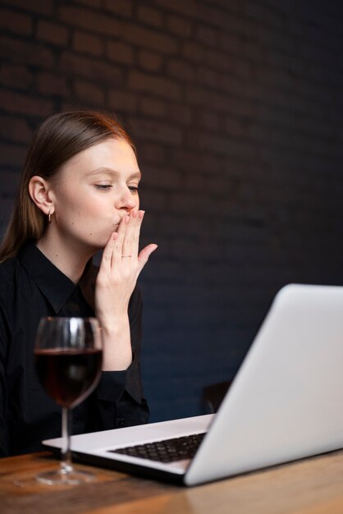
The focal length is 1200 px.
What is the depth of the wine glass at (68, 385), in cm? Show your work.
Opposite edges: (68, 317), (68, 485)
True size: about 20.3 cm
Size in the image = 485 - 317 = 168 px
Distance from the camera = focal length * true size / size in the image = 1200 * 20.3 / 168 = 145.0 cm
